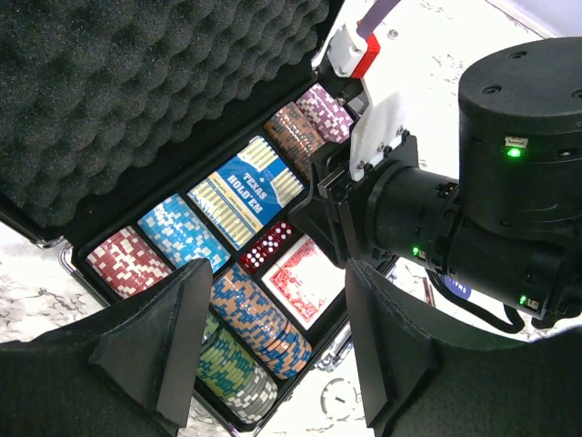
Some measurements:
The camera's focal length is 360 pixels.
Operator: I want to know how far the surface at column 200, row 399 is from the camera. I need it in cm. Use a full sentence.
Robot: Relative to the camera, the surface at column 200, row 399 sits at a depth of 27.1 centimetres.
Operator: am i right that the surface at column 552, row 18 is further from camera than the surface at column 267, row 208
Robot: Yes.
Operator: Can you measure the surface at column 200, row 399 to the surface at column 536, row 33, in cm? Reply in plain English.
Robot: Straight-line distance, the surface at column 200, row 399 to the surface at column 536, row 33: 76.8 centimetres.
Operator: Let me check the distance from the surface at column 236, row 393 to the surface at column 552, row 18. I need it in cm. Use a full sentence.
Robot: The distance from the surface at column 236, row 393 to the surface at column 552, row 18 is 79.2 centimetres.
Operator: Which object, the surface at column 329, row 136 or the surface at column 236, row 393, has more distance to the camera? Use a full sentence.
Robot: Looking at the surface at column 329, row 136 and the surface at column 236, row 393, the one further back is the surface at column 329, row 136.
